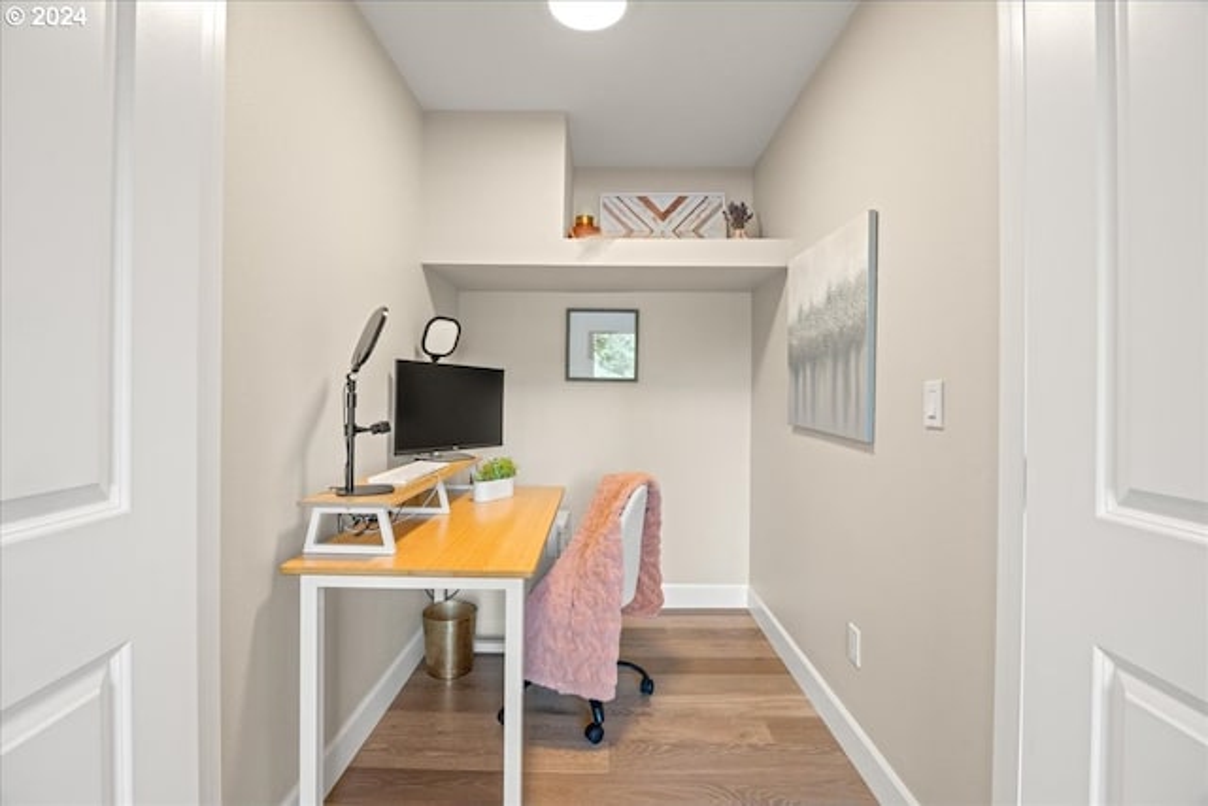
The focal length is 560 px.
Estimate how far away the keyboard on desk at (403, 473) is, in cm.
192.7
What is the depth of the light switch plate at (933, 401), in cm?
140.6
